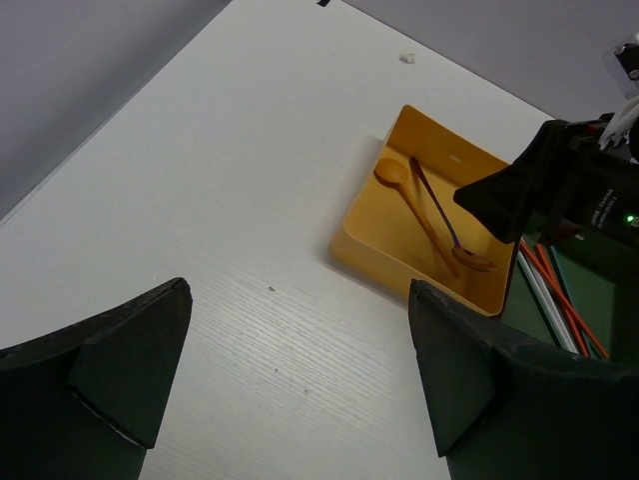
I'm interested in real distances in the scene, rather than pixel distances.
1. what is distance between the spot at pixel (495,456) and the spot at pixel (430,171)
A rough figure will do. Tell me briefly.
Around 48cm.
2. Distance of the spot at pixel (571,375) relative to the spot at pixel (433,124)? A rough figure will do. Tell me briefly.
Just about 45cm.
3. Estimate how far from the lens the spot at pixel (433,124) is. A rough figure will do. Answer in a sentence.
The spot at pixel (433,124) sits about 47cm away.
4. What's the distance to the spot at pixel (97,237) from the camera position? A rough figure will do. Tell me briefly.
Close to 38cm.
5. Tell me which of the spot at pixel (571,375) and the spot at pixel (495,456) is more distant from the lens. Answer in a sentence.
The spot at pixel (495,456) sits farther back.
